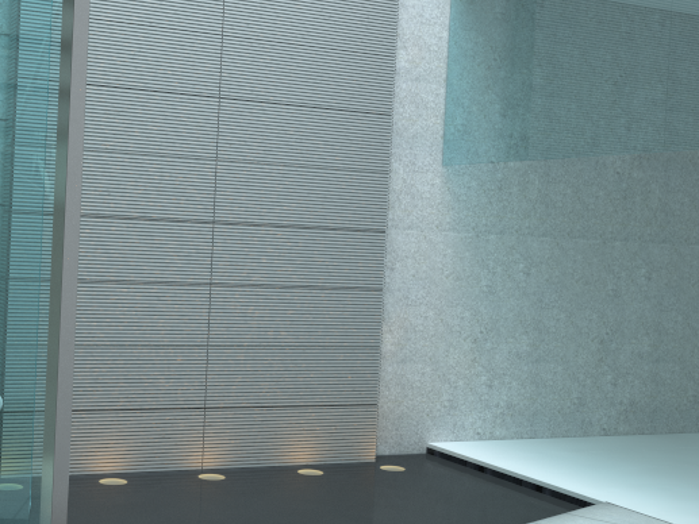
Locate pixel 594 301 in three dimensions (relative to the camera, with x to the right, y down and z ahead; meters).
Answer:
(1.48, 0.24, 7.32)

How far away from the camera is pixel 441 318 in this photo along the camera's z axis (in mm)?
6821

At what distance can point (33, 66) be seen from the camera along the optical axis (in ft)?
7.73

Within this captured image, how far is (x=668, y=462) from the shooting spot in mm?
6586

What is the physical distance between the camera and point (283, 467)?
6.14m

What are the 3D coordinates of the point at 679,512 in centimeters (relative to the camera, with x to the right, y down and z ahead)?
(145, 110, 532)

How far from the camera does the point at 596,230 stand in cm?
731

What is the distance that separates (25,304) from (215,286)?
3.63 meters

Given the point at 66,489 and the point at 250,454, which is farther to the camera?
the point at 250,454

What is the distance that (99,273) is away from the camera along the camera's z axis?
568cm

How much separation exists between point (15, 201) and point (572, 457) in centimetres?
471

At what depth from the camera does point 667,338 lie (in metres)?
7.61

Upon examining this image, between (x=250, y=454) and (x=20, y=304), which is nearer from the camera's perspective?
(x=20, y=304)

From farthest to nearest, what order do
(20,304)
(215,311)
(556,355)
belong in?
1. (556,355)
2. (215,311)
3. (20,304)

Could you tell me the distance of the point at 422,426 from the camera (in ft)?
22.3

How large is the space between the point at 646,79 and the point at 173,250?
2.36 metres

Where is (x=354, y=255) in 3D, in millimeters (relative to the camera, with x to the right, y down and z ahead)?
(27, -32, 6336)

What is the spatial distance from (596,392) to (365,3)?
9.16 ft

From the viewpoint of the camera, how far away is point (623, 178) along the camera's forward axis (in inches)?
291

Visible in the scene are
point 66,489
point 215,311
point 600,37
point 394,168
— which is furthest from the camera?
point 394,168

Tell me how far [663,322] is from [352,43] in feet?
9.19

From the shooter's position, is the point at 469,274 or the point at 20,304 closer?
the point at 20,304

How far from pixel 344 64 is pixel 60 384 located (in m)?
4.39
